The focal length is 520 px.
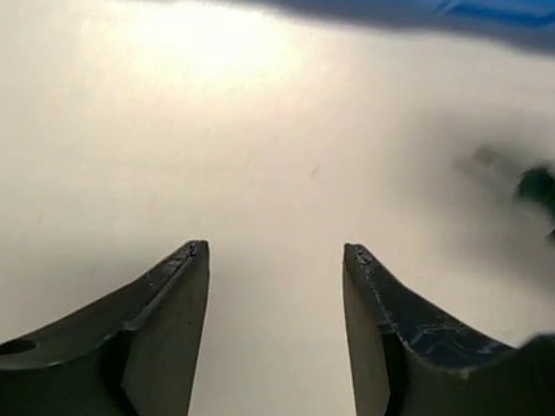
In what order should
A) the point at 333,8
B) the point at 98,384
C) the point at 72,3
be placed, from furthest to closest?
the point at 333,8 > the point at 72,3 > the point at 98,384

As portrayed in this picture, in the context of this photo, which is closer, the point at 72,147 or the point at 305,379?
the point at 72,147

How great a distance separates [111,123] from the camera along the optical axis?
29.3cm

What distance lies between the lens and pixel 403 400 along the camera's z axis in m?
0.069

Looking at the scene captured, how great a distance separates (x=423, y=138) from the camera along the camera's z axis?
0.335 meters

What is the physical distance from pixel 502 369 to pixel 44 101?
29.3cm

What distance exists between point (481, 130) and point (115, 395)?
32.0 cm

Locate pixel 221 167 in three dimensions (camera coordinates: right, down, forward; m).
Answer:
(-0.033, -0.025, 0.310)

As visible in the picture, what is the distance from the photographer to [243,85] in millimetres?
306

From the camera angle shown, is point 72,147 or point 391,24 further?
point 391,24

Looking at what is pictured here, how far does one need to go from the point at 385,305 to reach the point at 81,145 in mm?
240

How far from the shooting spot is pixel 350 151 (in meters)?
0.326

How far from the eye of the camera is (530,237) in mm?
363

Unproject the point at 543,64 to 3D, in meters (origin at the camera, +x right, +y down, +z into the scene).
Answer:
(0.183, -0.099, 0.347)

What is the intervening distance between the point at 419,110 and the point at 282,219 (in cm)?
11.4

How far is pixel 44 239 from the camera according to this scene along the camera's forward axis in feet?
0.966

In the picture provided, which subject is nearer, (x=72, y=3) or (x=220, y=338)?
(x=72, y=3)

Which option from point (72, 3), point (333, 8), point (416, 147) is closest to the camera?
point (72, 3)

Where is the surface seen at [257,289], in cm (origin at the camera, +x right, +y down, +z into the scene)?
(-1.3, 5.1, 32.5)

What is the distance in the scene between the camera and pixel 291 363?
337mm

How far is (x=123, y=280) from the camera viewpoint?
1.007ft

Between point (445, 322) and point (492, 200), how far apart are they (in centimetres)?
29.2

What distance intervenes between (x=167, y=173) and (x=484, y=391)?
27.5 cm
